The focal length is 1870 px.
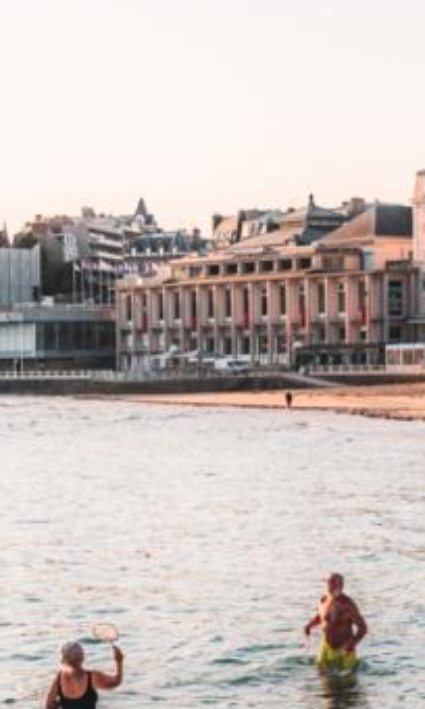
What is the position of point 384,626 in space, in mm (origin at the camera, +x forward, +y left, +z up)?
(29910, -2741, -4338)

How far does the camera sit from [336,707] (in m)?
23.7

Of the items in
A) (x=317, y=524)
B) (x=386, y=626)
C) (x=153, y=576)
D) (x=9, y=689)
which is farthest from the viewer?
(x=317, y=524)

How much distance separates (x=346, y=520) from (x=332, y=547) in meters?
7.04

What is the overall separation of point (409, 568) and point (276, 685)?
42.6ft

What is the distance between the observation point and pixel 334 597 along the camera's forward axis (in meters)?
25.2

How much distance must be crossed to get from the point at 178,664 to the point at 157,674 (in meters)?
0.83

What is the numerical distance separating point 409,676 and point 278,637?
12.1 feet

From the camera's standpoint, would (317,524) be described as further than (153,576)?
Yes

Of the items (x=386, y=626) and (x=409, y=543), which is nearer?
(x=386, y=626)

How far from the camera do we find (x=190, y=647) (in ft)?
92.3

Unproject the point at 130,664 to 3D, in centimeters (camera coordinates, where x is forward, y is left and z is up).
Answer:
(2682, 118, -442)

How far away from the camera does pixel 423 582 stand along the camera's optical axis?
3533 cm

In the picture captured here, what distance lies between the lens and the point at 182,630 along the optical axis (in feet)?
97.6

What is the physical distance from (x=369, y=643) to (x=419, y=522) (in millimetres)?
20140

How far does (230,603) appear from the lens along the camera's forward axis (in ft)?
107

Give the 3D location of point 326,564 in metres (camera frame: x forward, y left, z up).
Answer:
(38.87, -2.35, -4.34)

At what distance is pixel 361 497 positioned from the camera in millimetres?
56823

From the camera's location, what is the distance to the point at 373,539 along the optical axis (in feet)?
144

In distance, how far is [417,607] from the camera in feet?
105

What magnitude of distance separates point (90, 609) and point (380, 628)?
5454 mm

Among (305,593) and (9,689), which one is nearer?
(9,689)

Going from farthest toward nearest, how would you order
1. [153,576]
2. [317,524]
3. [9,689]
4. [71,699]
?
[317,524] → [153,576] → [9,689] → [71,699]
